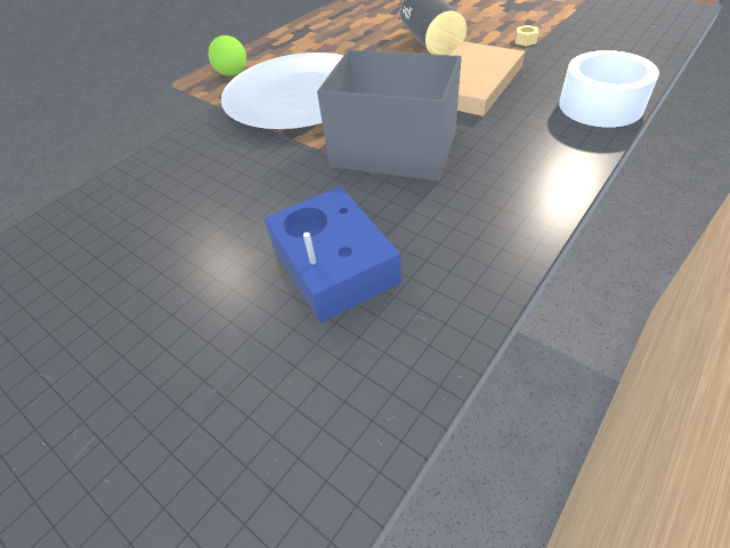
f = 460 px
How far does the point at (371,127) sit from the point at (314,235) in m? 0.151 m.
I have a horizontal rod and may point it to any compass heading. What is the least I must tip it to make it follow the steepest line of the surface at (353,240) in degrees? 0 deg.
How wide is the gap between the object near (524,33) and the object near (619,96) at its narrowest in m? 0.143 m.
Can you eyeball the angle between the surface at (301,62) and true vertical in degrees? 71 deg.
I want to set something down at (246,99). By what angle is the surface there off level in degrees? 13 deg.
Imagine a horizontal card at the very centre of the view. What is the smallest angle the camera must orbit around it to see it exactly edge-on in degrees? 49 deg.
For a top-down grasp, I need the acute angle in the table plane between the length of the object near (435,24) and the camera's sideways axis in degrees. 74 deg.
